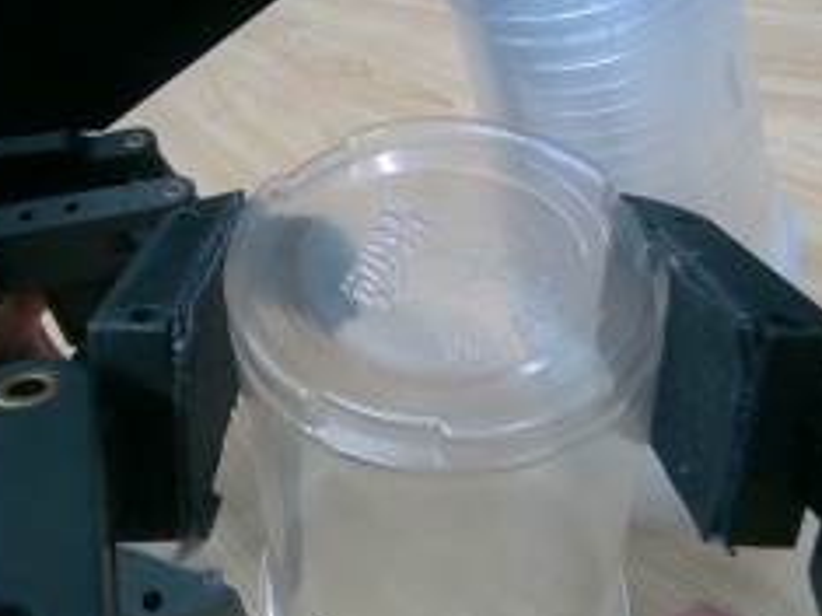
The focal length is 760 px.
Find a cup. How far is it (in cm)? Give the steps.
Pixel: (449, 278)
Endpoints: (243, 379), (652, 379)
Apparent span = 652 - 243 = 409 px
Real span: about 4.6 cm
Distance = focal length * real span / apparent span = 760 * 4.6 / 409 = 8.5 cm
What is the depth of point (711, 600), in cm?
21.0
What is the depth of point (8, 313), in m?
0.190
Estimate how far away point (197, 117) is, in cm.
50.7
